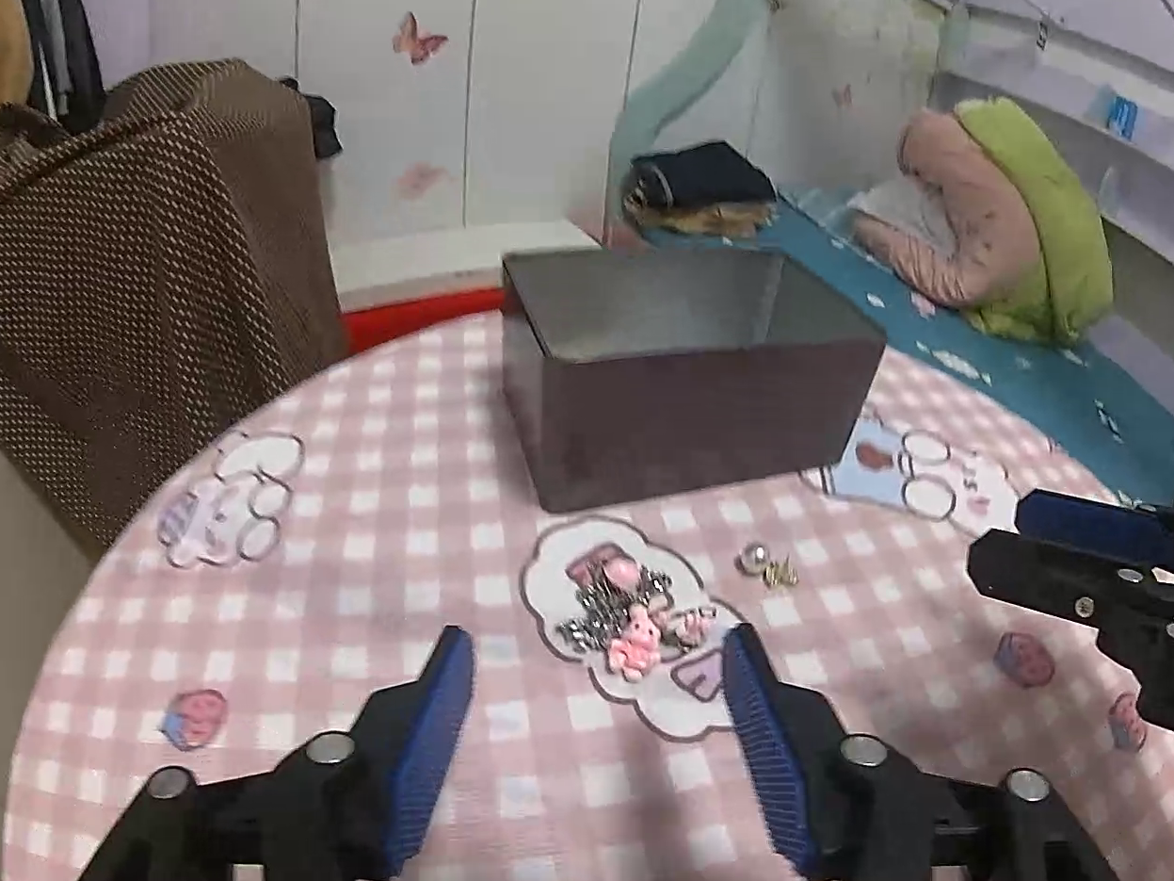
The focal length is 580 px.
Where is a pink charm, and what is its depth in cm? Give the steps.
Location: (634, 653)
Endpoints: (621, 674), (652, 620)
Span in pixels = √((652 − 621)² + (674 − 620)²) = 62 px
Real span ≈ 2.0 cm
Depth = focal length × real span / span in pixels = 580 × 2.0 / 62 = 18.7 cm
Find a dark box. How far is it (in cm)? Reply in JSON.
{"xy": [654, 372], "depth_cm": 19.0}
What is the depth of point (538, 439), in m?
0.210
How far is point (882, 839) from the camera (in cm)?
5.6
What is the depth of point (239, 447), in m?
0.236
